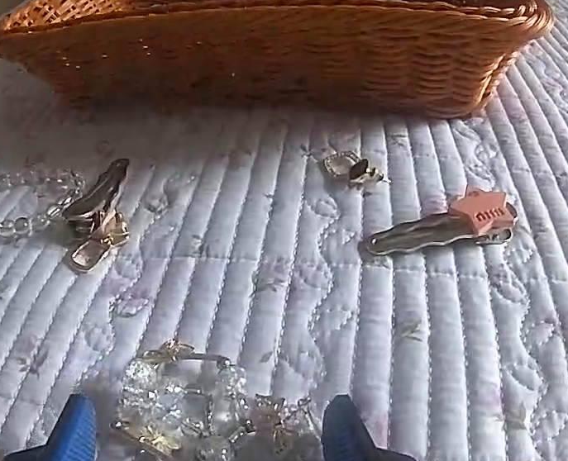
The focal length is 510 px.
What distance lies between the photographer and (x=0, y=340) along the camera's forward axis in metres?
0.151

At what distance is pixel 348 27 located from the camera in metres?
0.188

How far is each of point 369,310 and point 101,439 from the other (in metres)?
0.087

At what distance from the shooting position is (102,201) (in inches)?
7.91

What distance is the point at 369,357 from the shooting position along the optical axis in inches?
5.51

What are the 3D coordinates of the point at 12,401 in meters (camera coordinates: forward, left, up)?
(0.133, 0.082, -0.051)

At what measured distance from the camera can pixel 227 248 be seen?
0.580 ft

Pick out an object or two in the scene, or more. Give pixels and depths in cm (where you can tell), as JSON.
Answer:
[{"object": "basket", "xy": [273, 38], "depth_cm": 20.6}, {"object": "pink-ended clip", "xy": [447, 228], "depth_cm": 17.0}, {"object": "bracelet", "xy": [17, 204]}, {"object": "small earring", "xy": [351, 168], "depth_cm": 19.8}]

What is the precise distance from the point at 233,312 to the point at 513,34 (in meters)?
0.149

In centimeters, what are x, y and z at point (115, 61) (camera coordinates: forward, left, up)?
(23.2, 8.0, 8.5)

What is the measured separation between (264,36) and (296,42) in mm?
14

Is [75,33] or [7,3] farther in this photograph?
[7,3]

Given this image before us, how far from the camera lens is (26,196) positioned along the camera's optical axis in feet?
0.702

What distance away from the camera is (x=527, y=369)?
131 millimetres

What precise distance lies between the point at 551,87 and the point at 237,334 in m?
0.235

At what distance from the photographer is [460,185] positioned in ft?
0.641

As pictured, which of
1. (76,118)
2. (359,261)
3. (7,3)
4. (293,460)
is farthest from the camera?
(7,3)
